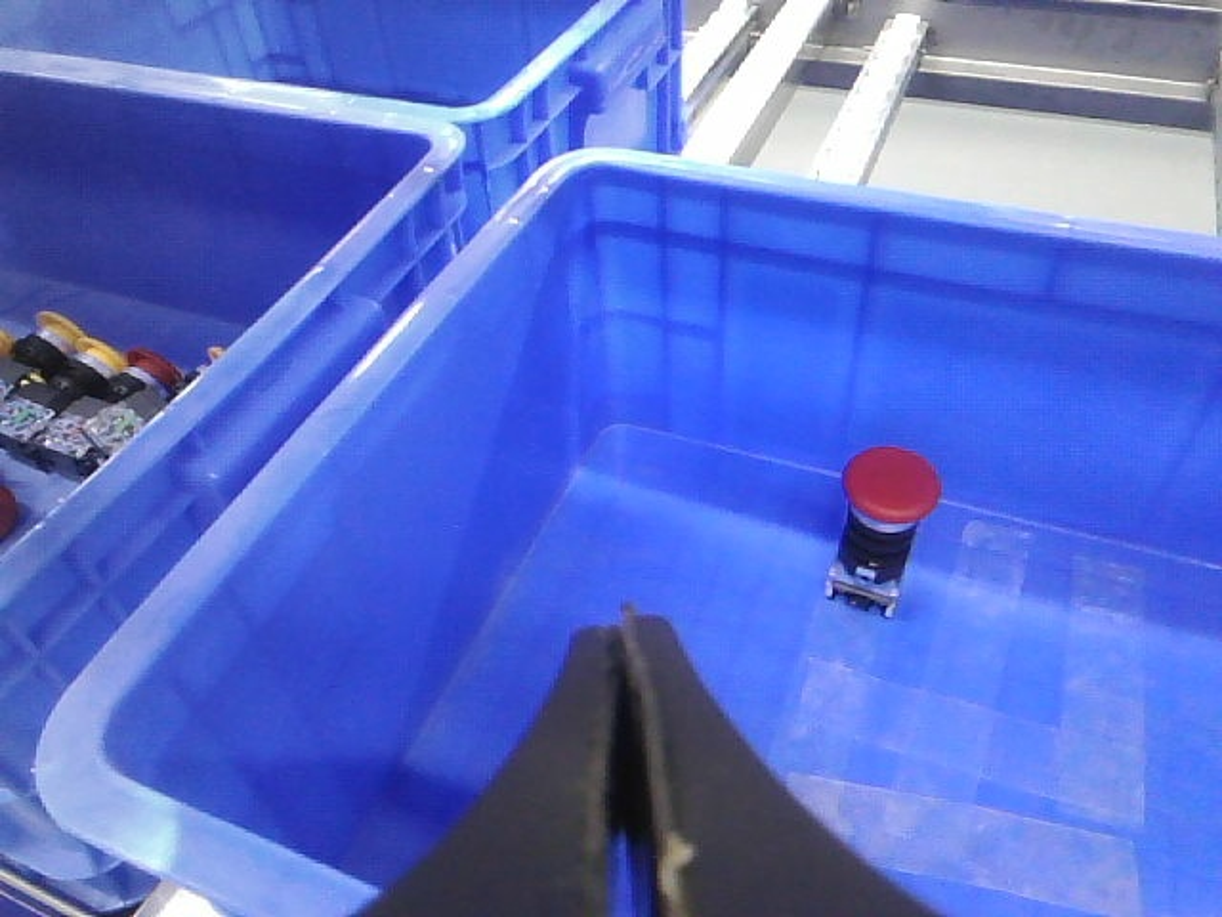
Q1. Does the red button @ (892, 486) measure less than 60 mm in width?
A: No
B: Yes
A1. B

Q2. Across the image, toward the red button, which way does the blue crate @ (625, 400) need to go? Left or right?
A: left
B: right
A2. B

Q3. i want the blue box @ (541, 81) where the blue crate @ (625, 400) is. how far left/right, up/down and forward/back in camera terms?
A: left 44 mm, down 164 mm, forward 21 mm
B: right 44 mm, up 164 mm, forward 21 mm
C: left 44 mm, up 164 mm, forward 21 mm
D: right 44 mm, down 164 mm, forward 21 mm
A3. D

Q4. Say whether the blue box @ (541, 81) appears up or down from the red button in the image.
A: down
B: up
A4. B

